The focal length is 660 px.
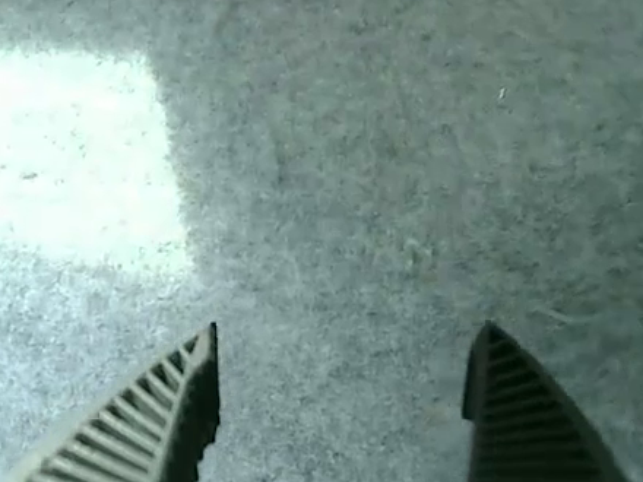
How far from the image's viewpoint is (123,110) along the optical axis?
0.34m

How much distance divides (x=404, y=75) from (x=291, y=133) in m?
0.06

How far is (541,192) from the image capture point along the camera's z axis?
289 millimetres

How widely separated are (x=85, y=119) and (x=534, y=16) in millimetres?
228

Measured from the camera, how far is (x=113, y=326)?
313 millimetres

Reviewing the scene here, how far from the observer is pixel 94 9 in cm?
36.2

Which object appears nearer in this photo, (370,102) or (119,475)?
(119,475)

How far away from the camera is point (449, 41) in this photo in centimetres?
31.5

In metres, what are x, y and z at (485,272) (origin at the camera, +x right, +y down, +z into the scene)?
(0.070, 0.013, 0.287)

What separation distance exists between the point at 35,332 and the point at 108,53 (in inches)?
6.02

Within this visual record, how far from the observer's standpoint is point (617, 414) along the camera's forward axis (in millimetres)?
262

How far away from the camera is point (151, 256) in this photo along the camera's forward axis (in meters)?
0.32

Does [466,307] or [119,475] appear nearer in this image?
[119,475]

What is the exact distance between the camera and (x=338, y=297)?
297 mm

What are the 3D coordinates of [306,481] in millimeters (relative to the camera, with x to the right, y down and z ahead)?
(-7, 101, 279)

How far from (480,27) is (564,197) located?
3.56 inches

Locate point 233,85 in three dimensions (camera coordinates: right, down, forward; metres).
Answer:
(-0.045, -0.080, 0.335)

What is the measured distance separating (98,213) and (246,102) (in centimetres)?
9.4

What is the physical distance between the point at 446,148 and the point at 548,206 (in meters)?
0.05

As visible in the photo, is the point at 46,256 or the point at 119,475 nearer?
the point at 119,475

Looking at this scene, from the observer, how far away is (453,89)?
1.013 feet
